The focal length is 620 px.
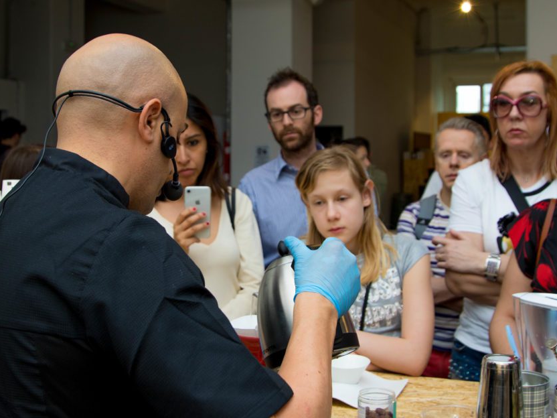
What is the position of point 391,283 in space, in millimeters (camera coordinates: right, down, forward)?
(370, 242, 2046)

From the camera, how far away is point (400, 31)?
12.4 metres

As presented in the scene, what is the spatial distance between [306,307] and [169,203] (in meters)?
1.42

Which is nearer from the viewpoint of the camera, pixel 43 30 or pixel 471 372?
pixel 471 372

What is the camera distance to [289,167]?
2.87m

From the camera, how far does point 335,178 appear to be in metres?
2.11

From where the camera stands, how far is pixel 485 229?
228 cm

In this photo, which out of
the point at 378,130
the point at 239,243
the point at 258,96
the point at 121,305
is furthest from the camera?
the point at 378,130

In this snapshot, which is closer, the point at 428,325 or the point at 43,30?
the point at 428,325

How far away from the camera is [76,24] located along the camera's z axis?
7496 millimetres

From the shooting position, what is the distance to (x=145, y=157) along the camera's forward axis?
1.07 m

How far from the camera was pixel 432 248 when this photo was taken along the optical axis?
104 inches

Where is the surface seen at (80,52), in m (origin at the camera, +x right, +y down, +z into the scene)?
(-0.35, -0.27, 1.09)

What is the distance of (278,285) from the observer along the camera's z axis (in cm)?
131

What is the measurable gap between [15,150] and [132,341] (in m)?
1.99

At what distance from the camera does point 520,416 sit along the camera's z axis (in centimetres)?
128

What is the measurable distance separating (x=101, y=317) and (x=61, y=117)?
0.38 metres

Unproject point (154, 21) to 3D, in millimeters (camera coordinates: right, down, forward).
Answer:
(-1714, -2595, 8651)

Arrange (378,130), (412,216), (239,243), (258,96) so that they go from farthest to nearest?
(378,130) > (258,96) > (412,216) > (239,243)

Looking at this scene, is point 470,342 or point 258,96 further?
point 258,96

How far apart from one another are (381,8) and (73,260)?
35.9ft

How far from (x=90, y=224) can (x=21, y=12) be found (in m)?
7.26

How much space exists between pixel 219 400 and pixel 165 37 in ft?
27.4
